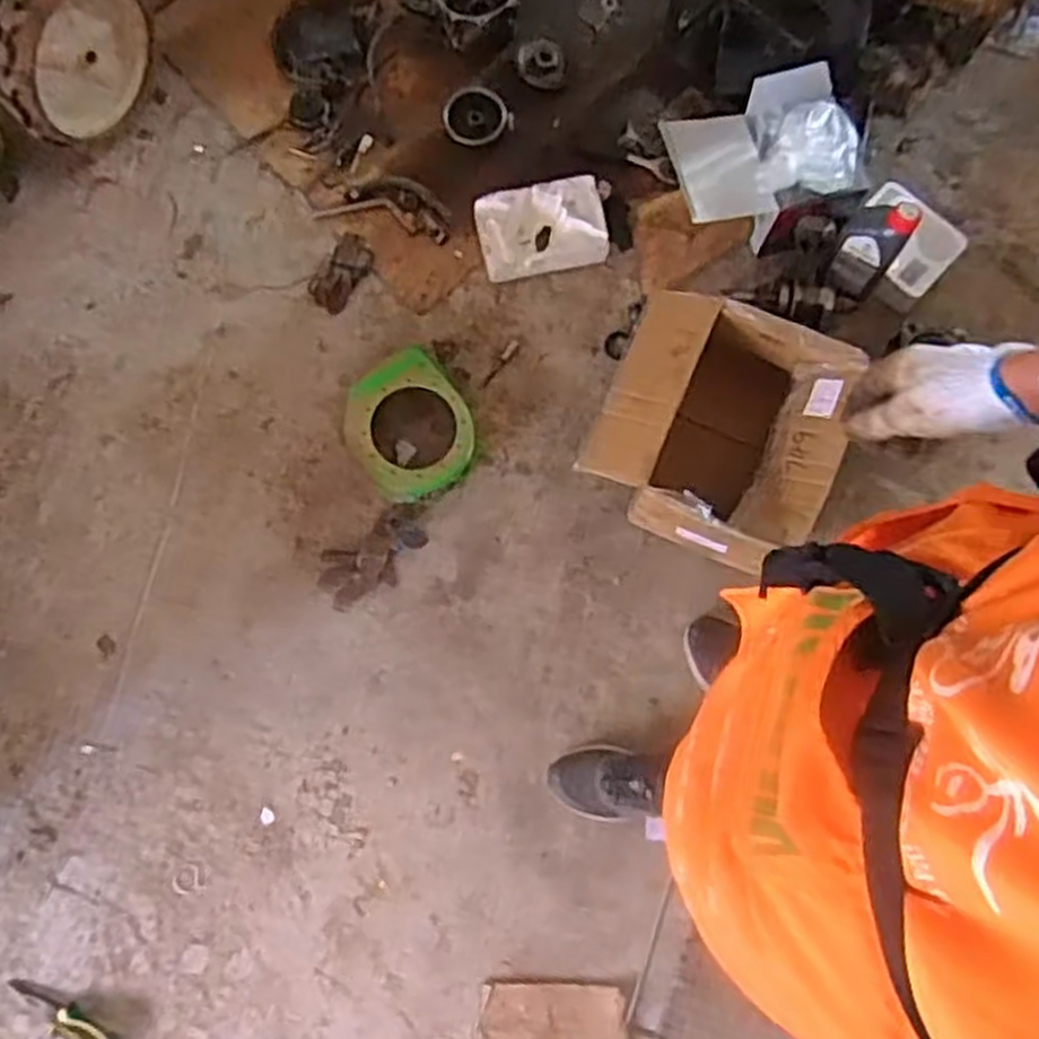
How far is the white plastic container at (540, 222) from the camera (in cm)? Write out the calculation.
Edges: (478, 243), (606, 218)
Physical size ≈ 23.8 cm
Apparent size = √((606 − 478)² + (243 − 218)²) = 130 px
Focal length ≈ 880 px
Depth = focal length × physical size / apparent size = 880 × 23.8 / 130 = 161.1 cm
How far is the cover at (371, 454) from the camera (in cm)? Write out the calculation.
Edges: (369, 370), (450, 487)
Physical size ≈ 24.1 cm
Apparent size = √((450 − 369)² + (487 − 370)²) = 142 px
Depth = focal length × physical size / apparent size = 880 × 24.1 / 142 = 149.4 cm
